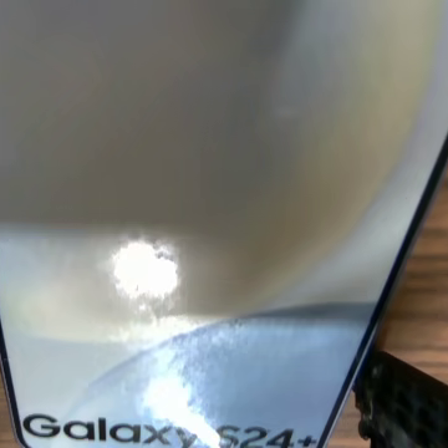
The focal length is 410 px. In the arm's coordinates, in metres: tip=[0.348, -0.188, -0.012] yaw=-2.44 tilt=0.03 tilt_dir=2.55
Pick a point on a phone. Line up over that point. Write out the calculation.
Phone: at (205, 142)
Where the gripper would land: (164, 367)
Error right in the image ≈ 0.007 m
Error up in the image ≈ 0.056 m
Image right, in the arm's axes = (cos(yaw), sin(yaw)) = (cos(-2.44), sin(-2.44)) = (-0.764, -0.645)
Image up, in the arm's axes = (-sin(yaw), cos(yaw)) = (0.645, -0.764)
Move = error right · image right + error up · image up = 0.007 · (-0.764, -0.645) + 0.056 · (0.645, -0.764) = (0.031, -0.047) m
Target = tip + move = (0.348, -0.188) + (0.031, -0.047) = (0.379, -0.235) m
Distance to move = √(0.031² + (-0.047)²) = 0.056 m
Lined up already (within 0.02 m)? 0.056 ≥ 0.02, so no
